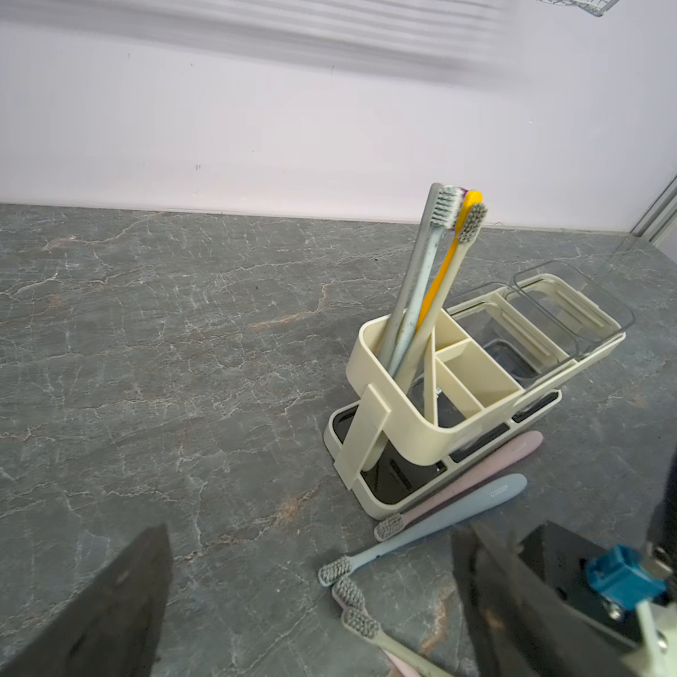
Input: How far is it from the fingertips to the mid-table toothbrush holder seen at [399, 404]?
[A] 70 millimeters
[B] 125 millimeters
[C] 397 millimeters
[D] 223 millimeters
Output: [B]
